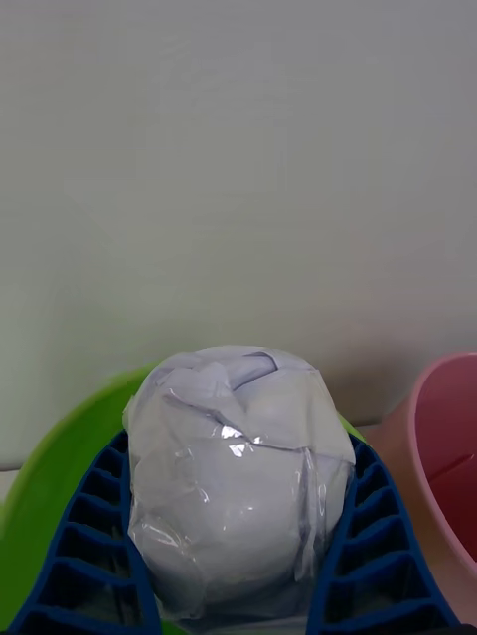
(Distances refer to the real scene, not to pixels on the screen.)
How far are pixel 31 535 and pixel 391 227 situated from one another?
0.802ft

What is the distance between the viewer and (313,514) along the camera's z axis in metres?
0.091

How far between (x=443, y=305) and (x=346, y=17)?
0.732 feet

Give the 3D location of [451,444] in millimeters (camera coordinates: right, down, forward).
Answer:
(173, 100, 312)

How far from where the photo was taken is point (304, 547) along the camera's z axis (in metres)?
0.089

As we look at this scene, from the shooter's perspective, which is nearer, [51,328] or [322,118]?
[322,118]

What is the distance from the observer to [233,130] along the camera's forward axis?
18.0 cm

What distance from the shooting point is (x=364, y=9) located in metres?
0.156

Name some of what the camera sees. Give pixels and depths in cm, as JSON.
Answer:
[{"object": "pink bin", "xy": [443, 477], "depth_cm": 33.8}, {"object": "trash", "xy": [239, 477], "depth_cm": 8.8}]

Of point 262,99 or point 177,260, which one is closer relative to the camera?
point 262,99

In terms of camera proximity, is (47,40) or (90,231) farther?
(90,231)

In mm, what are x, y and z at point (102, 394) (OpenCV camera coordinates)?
(-63, 35, 183)

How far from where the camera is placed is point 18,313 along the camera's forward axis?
0.766 ft

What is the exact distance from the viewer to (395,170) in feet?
0.695

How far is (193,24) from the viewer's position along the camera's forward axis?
149 millimetres

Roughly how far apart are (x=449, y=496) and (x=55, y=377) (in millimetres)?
342

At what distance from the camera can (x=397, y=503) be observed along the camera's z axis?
9.4 centimetres

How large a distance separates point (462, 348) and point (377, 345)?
0.099m
